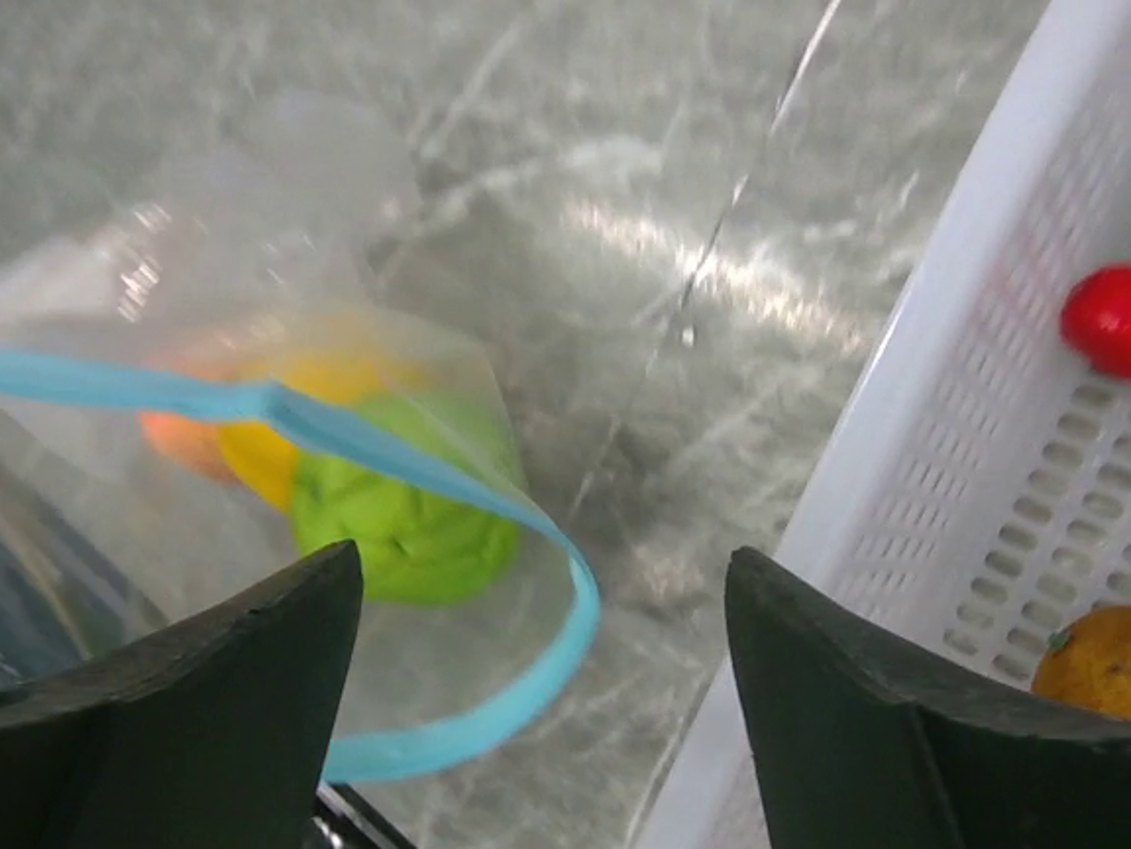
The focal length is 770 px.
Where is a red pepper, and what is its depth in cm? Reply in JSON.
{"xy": [1124, 325], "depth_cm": 20.3}
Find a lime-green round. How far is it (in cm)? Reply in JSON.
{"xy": [403, 515], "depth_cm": 21.4}
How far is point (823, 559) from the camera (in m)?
0.171
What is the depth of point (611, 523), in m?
0.306
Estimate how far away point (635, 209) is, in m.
0.300
